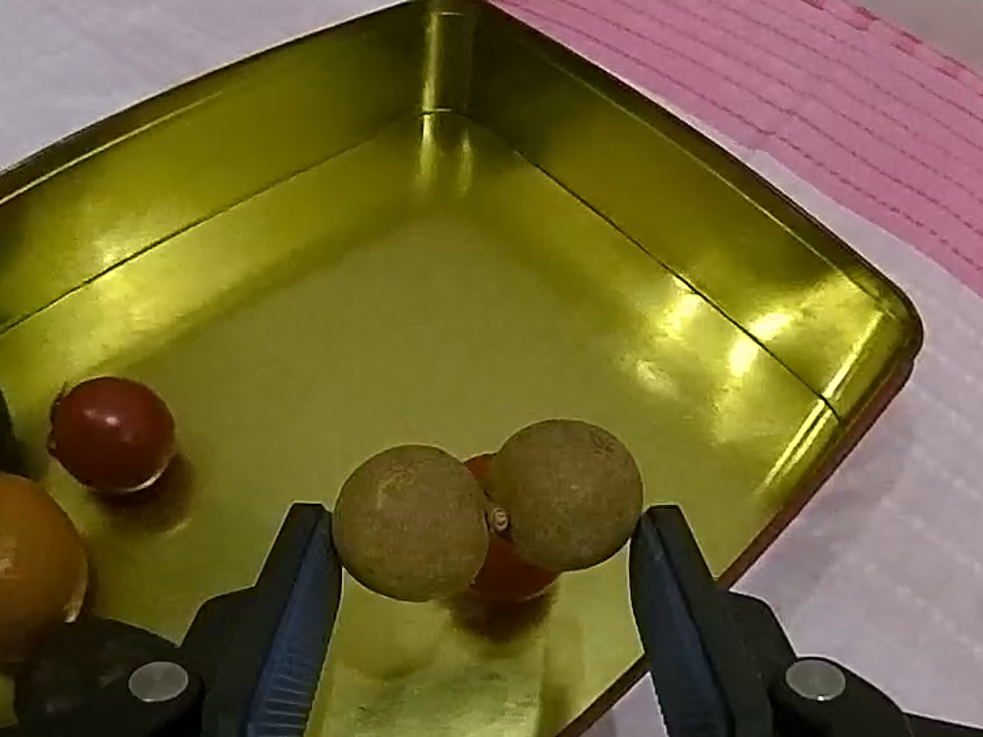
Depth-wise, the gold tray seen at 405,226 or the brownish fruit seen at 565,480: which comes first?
The brownish fruit

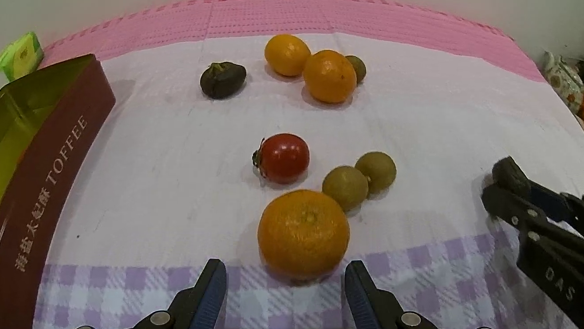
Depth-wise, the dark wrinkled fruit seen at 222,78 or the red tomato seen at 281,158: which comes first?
The red tomato

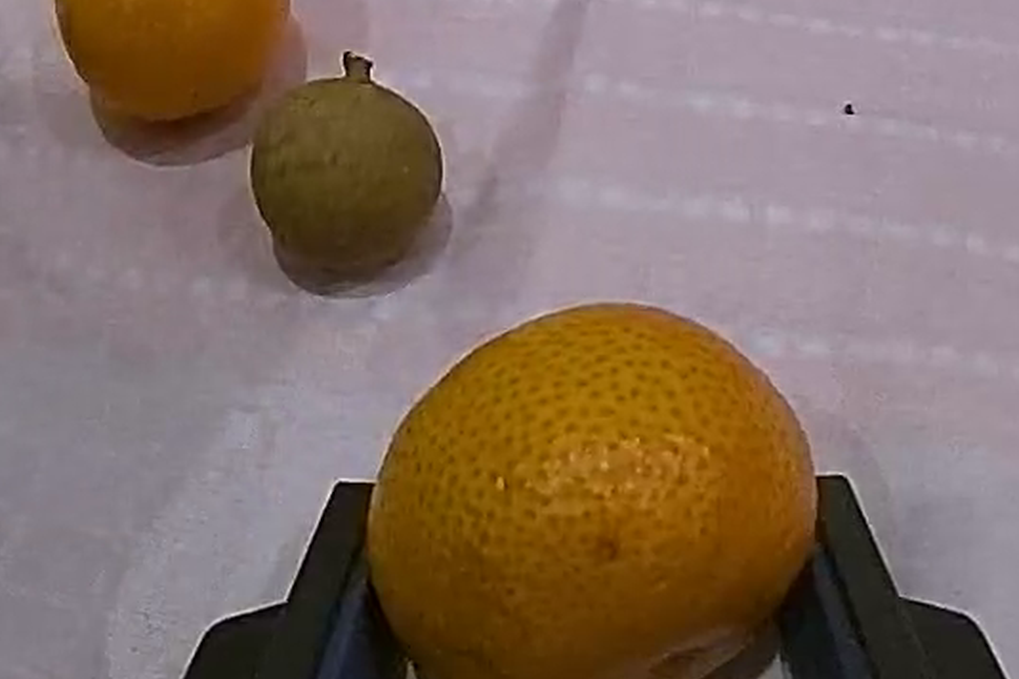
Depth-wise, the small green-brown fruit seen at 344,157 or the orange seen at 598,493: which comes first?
The orange

